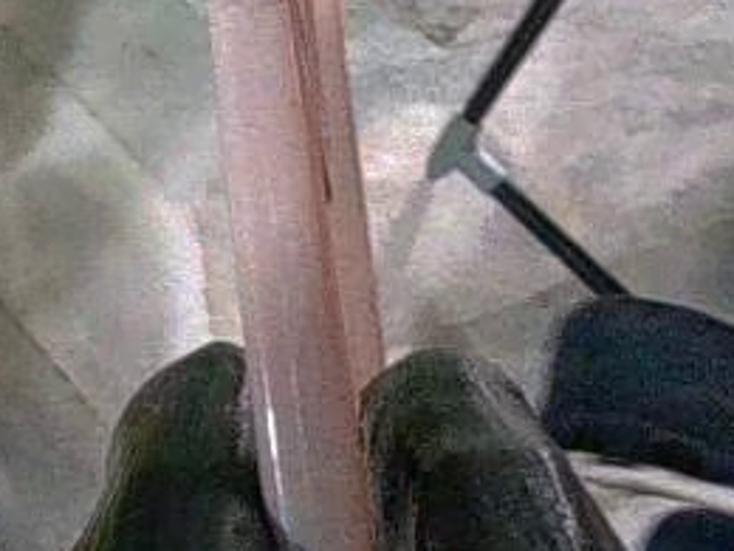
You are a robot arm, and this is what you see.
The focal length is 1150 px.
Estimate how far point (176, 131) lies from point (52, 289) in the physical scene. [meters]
0.143 meters
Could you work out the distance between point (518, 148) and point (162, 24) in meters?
0.270 meters
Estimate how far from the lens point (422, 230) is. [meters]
0.785 meters
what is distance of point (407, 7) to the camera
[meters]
0.845 meters
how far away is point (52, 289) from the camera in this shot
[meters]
0.757 meters
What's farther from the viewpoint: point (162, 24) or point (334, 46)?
point (162, 24)
